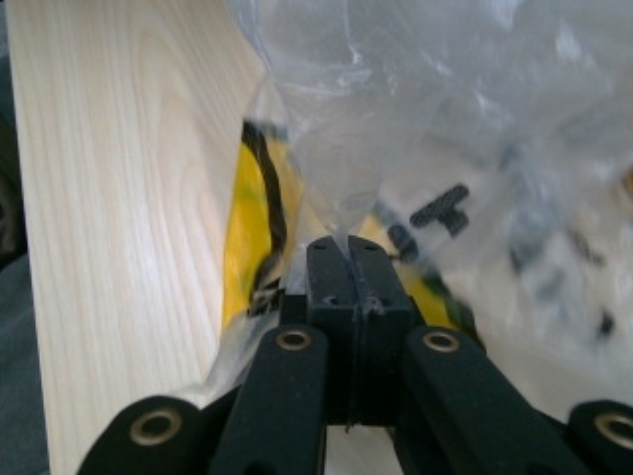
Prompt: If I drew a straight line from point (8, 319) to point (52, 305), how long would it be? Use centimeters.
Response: about 11.0 cm

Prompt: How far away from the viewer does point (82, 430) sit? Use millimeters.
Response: about 125 mm

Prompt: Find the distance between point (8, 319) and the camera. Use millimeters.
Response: about 222 mm

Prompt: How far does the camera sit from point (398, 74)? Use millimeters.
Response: about 146 mm

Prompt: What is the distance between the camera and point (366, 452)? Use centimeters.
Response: about 10.0 cm

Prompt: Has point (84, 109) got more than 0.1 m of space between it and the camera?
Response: yes

